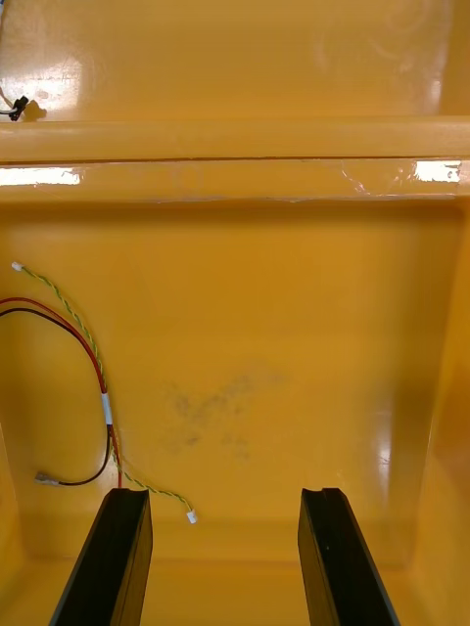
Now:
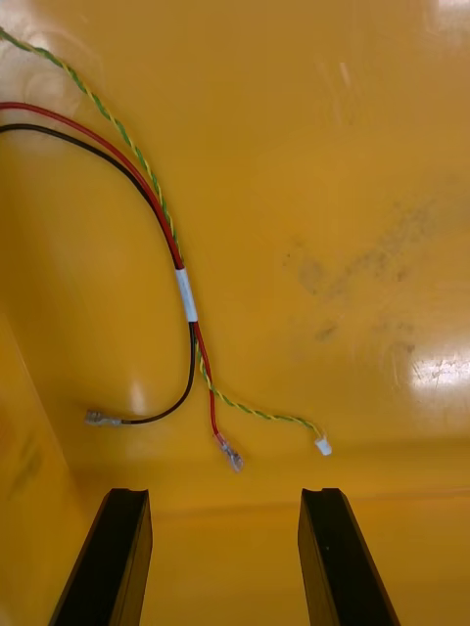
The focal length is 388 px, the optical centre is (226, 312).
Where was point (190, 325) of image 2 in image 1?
[107, 426]
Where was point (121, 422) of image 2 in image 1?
[59, 483]
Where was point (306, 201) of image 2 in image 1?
[178, 365]
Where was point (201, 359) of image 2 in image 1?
[112, 447]
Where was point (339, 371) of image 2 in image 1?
[201, 465]
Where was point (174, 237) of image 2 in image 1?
[102, 374]
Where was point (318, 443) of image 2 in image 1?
[188, 514]
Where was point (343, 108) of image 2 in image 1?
[197, 321]
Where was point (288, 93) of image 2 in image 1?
[168, 311]
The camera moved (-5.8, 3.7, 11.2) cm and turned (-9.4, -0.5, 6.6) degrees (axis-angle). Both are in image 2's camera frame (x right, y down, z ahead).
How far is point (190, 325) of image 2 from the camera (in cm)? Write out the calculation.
In image 1: (107, 426)
Lens distortion: small
Without the rotation = (107, 426) rotated by (9.4, 0.5, -6.6) degrees = (125, 371)
Disparity in x = 125 − 190 = -65 px
Pixels from centre = 125 − 226 = -101 px
Depth = (focal length × move right − pixels from centre × move ahead) ÷ disparity = (388 × (-5.8) − (-101) × 11.2) ÷ (-65) = (-2250.4 − (-1131.2)) ÷ (-65) = -1119.2 ÷ (-65) = 17.2 cm
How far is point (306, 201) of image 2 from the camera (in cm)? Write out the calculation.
In image 1: (178, 365)
Lens distortion: small
Without the rotation = (178, 365) rotated by (9.4, 0.5, -6.6) degrees = (185, 306)
Disparity in x = 185 − 306 = -121 px
Pixels from centre = 185 − 226 = -41 px
Depth = (focal length × move right − pixels from centre × move ahead) ÷ disparity = (388 × (-5.8) − (-41) × 11.2) ÷ (-121) = (-2250.4 − (-459.2)) ÷ (-121) = -1791.2 ÷ (-121) = 14.8 cm
